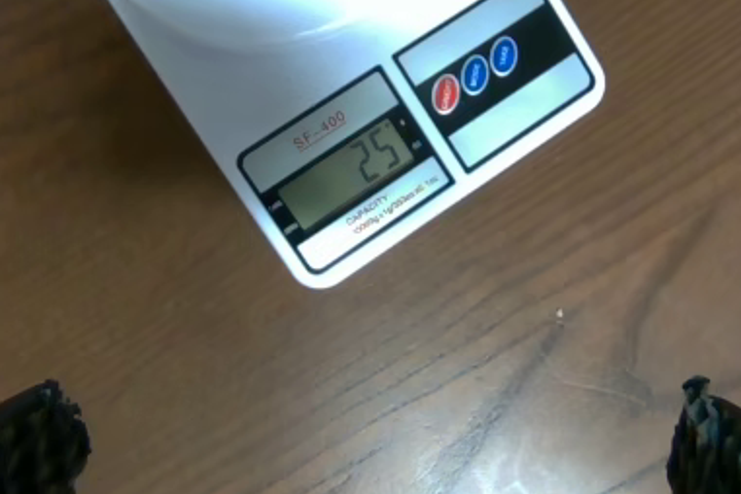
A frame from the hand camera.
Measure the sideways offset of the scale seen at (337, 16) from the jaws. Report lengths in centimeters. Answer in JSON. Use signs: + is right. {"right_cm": -1.7}
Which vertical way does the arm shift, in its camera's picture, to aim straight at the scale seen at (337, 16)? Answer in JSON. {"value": "up"}
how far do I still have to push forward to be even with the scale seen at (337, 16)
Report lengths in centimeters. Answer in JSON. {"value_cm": 17.5}
